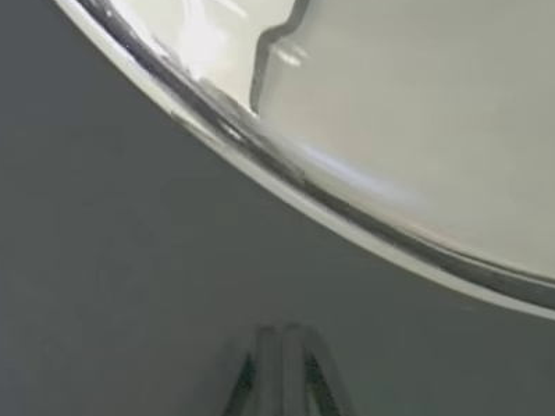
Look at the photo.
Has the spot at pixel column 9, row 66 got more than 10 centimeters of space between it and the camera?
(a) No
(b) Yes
(a) No

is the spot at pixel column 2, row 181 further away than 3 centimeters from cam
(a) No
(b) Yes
(b) Yes

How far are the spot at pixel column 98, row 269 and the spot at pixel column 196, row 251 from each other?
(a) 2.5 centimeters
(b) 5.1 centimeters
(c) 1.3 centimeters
(c) 1.3 centimeters

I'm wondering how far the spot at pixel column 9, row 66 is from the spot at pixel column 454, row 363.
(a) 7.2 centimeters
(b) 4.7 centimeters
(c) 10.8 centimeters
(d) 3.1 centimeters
(a) 7.2 centimeters

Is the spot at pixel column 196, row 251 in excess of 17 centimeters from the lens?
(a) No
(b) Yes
(a) No

